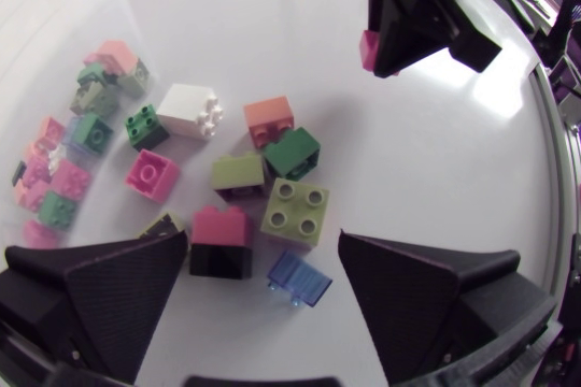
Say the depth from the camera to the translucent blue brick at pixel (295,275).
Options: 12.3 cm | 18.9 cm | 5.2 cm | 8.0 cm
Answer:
12.3 cm
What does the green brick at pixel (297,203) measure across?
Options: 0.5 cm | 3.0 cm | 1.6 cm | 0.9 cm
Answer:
3.0 cm
